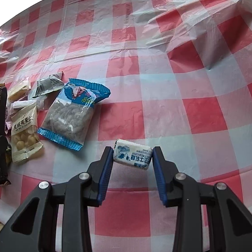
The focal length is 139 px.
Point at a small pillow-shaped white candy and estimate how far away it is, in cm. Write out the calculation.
Location: (132, 156)
Endpoints: (129, 166), (135, 143)
Apparent span = sqrt((135 - 129)^2 + (166 - 143)^2) = 24 px
True span: about 2.1 cm
Depth = focal length * true span / apparent span = 139 * 2.1 / 24 = 12.2 cm
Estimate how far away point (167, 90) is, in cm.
19.4
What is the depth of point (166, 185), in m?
0.074
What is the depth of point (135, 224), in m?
0.104
